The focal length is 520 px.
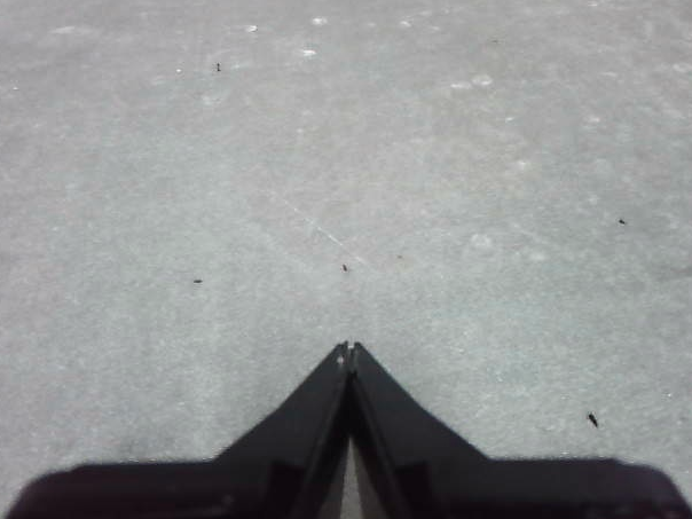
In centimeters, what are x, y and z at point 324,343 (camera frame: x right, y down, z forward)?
(-0.9, 3.6, 22.6)

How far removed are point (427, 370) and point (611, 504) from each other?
0.533ft

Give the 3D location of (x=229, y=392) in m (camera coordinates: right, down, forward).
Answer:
(-0.047, 0.054, 0.211)

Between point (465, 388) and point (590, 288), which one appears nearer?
point (465, 388)

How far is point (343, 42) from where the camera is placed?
46.1cm

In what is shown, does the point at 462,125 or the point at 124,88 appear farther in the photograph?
the point at 124,88

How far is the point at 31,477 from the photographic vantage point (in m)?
0.19

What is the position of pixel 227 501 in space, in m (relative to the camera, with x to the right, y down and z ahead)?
(-0.012, 0.024, 0.053)

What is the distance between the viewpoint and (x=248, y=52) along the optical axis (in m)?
0.46

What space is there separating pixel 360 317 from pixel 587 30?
37.6 cm

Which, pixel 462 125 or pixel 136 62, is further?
pixel 136 62

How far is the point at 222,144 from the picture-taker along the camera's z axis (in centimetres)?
34.7

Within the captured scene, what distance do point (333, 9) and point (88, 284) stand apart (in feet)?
1.28

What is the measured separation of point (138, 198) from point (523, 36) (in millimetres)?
348

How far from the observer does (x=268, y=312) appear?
0.788 feet

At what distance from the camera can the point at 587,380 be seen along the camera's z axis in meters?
0.21

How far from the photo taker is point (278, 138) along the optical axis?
0.35m

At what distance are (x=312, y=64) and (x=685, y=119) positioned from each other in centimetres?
27.6

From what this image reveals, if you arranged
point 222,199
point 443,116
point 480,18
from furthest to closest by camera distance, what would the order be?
point 480,18
point 443,116
point 222,199

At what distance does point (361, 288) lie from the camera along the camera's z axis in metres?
0.25

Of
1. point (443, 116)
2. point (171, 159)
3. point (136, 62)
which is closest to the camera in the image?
point (171, 159)

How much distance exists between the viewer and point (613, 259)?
0.25 m

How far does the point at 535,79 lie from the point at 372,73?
4.89 inches
